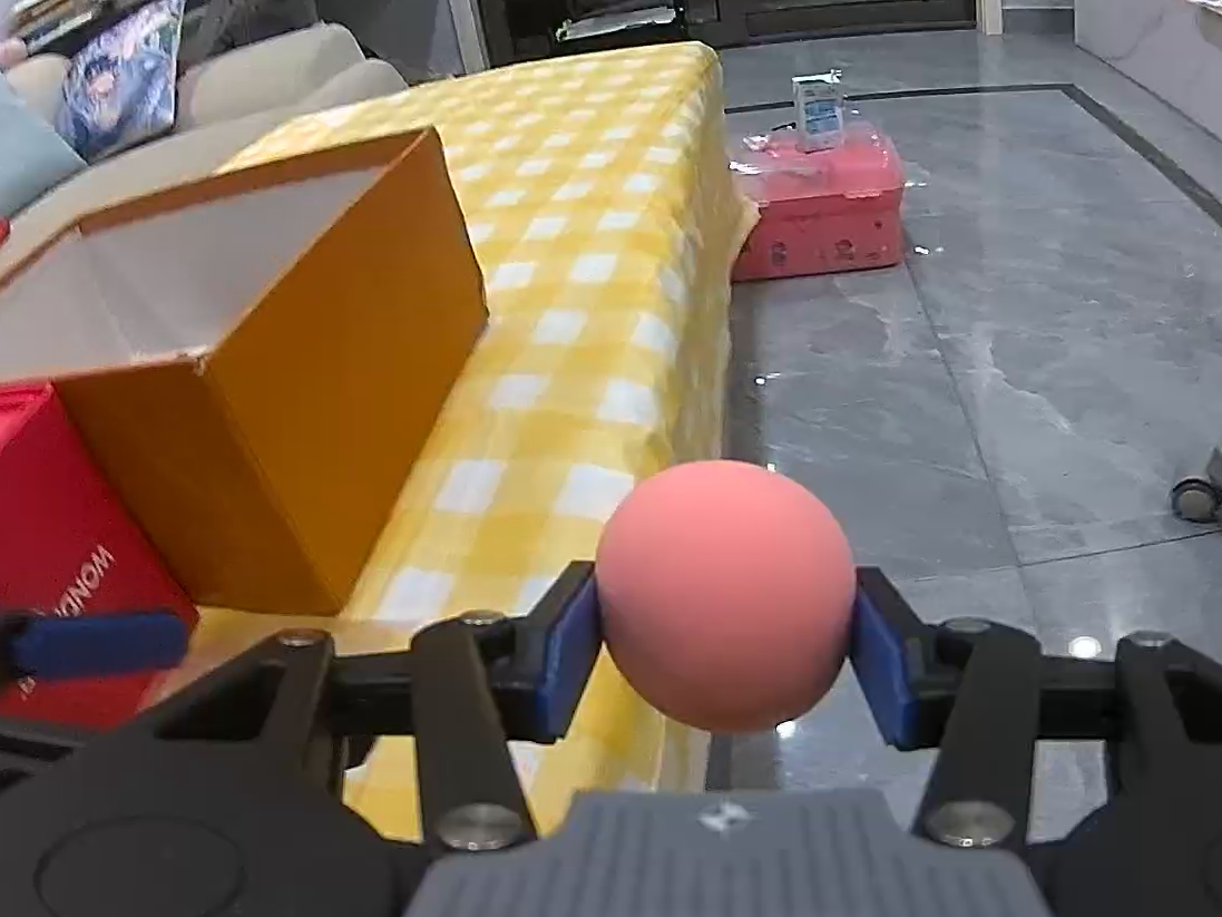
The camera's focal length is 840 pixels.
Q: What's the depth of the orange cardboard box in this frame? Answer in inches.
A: 9.4
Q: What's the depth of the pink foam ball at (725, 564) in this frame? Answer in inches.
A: 4.7
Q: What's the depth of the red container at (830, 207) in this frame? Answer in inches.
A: 46.0
